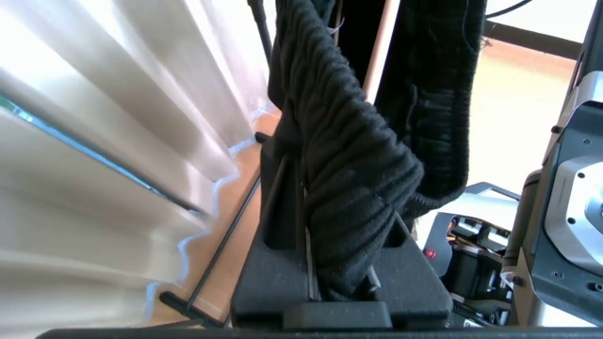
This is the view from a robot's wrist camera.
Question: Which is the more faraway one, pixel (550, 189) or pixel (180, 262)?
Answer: pixel (180, 262)

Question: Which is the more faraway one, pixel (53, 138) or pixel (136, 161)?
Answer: pixel (136, 161)

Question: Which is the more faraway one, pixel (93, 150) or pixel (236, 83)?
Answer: pixel (236, 83)

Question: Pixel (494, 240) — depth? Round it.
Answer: approximately 100 centimeters

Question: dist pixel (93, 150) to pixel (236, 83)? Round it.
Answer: approximately 68 centimeters

